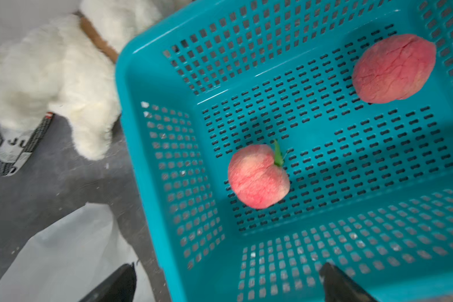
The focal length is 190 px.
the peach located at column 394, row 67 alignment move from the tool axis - right: 5.9 in, then up: 3.2 in
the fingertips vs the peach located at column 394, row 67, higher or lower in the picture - lower
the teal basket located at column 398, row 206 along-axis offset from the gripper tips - 4.1 in
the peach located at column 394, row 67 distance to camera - 7.1 in
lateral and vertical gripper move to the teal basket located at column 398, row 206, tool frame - right: 6.9 in, then down: 1.7 in
